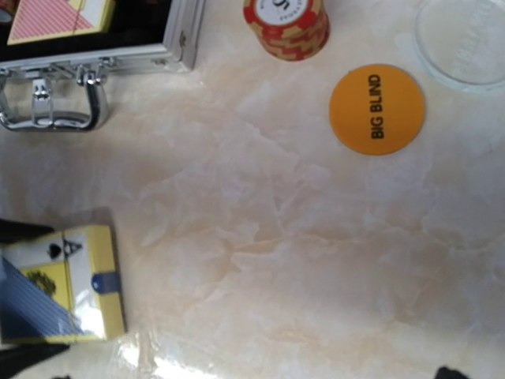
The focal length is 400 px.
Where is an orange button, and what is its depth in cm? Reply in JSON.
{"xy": [377, 106], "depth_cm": 19.9}
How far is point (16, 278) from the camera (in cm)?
22.4
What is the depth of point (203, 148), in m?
0.227
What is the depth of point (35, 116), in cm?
25.1
